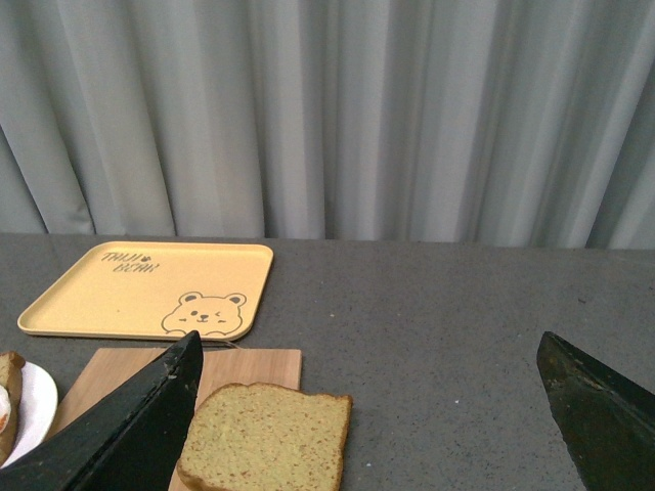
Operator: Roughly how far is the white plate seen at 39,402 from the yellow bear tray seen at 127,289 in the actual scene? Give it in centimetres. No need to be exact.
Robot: 23 cm
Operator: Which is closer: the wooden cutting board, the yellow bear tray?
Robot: the wooden cutting board
